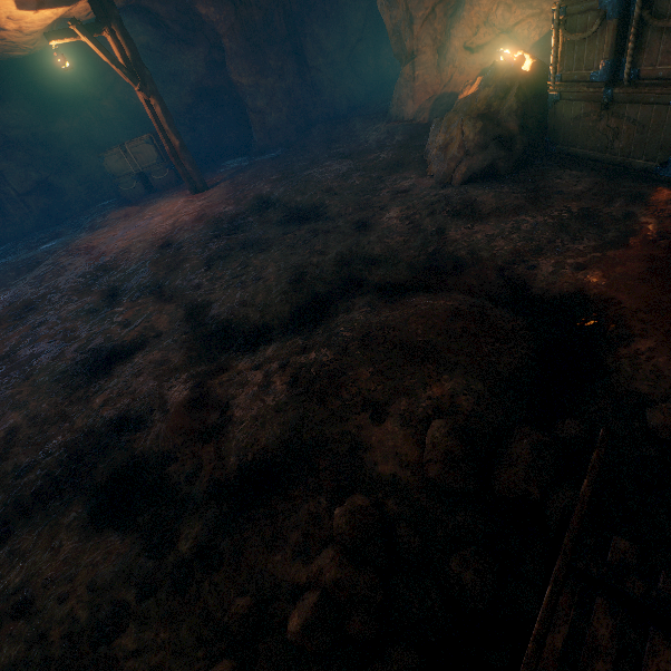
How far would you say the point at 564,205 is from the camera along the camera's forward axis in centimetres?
412

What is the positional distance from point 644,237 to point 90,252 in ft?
35.3

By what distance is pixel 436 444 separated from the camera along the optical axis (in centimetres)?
210

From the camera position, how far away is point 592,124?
4.50 m

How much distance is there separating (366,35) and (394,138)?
10613 millimetres

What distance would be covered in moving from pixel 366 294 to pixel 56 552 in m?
3.38

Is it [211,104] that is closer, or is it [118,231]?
[118,231]

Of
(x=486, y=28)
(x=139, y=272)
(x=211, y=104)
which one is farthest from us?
(x=211, y=104)

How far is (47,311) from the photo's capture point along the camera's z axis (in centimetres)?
667

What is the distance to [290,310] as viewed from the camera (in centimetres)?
417

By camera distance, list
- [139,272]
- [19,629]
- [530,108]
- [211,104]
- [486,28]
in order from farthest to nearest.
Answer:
[211,104] > [486,28] > [139,272] > [530,108] > [19,629]

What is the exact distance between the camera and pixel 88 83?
1377cm

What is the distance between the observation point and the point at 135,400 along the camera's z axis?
372cm

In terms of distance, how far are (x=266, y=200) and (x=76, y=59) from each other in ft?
37.6

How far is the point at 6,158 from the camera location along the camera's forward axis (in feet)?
44.8

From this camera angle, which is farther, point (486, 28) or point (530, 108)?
point (486, 28)

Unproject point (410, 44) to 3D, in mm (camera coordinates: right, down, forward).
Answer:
(1838, -7095, 8582)

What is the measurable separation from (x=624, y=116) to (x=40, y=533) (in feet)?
23.0

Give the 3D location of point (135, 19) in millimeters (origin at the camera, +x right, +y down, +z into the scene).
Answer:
(-6851, -10843, 12245)

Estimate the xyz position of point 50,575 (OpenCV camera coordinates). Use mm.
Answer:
(-1859, 1569, 2379)

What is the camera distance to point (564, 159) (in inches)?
201

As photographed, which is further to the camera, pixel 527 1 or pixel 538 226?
pixel 527 1

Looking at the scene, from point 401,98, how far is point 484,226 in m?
7.23
